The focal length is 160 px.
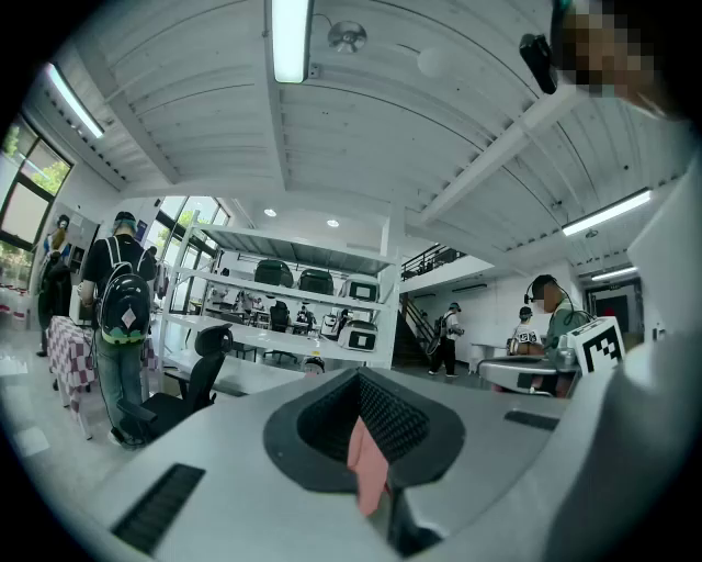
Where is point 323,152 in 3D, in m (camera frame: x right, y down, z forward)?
(-0.317, -1.382, 1.476)

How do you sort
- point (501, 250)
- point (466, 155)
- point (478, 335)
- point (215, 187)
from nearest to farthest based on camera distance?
1. point (466, 155)
2. point (215, 187)
3. point (501, 250)
4. point (478, 335)

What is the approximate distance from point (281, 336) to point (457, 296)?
4.912 m

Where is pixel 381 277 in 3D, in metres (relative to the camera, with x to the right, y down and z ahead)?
(0.331, -0.059, 1.917)

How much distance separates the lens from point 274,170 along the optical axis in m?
1.511

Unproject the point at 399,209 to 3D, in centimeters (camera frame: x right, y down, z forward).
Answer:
(63.4, -99.1, 208.9)

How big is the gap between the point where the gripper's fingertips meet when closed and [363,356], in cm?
123.8

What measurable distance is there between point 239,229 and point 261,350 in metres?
2.898

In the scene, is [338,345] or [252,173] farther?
[252,173]

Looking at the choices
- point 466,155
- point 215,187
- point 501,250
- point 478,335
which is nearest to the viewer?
point 466,155

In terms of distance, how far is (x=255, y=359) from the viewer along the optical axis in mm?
1986

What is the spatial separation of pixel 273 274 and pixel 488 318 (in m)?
4.732

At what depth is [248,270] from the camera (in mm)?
6309

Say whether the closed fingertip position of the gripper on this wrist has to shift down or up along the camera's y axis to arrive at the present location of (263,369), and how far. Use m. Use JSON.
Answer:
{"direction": "down", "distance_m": 0.842}

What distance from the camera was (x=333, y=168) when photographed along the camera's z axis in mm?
1686

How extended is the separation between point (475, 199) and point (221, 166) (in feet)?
10.989

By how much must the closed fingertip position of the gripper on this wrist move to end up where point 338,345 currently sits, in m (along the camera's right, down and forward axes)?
(-0.144, 0.536, 1.374)

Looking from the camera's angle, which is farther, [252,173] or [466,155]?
[252,173]

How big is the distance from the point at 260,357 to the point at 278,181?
2.926 metres

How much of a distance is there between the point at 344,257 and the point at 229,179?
2.028m

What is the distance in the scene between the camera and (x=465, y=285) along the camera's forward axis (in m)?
4.230

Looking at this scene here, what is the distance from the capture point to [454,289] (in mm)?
4632

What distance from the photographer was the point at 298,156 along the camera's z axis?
153.6 cm

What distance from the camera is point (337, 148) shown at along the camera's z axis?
1.421 metres

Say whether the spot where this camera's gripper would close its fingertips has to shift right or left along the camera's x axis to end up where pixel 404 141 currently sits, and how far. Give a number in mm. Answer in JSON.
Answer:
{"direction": "right", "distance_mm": 470}

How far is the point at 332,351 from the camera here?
119.4 centimetres

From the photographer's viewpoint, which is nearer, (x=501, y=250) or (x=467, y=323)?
(x=501, y=250)
